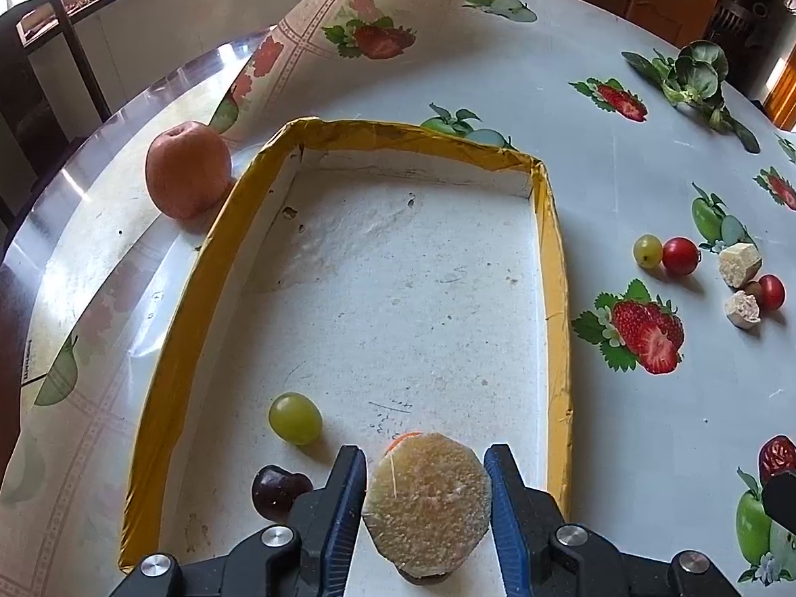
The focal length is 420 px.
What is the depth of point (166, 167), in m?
0.229
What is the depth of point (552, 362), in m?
0.211
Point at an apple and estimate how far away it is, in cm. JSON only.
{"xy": [189, 168], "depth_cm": 23.7}
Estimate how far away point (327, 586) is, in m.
0.070
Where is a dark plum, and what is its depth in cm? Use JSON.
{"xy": [276, 491], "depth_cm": 16.7}
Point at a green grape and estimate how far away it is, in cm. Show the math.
Position in the image: (295, 418)
Edge pixels: (269, 406), (321, 432)
Span in pixels = √((321 − 269)² + (432 − 406)²) = 58 px
Actual span ≈ 2.8 cm
Distance = focal length × actual span / span in pixels = 420 × 2.8 / 58 = 20.3 cm
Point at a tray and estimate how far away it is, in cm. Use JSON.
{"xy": [554, 285], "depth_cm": 22.5}
